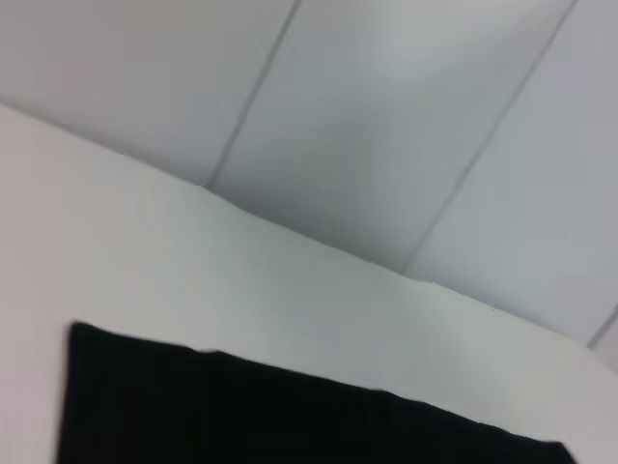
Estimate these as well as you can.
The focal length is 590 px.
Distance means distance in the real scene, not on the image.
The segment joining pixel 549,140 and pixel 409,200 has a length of 23 centimetres.
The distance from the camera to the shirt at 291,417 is 45 centimetres.
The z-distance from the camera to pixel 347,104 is 80 centimetres.
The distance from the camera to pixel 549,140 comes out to 89 centimetres.
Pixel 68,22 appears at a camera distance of 68 centimetres.
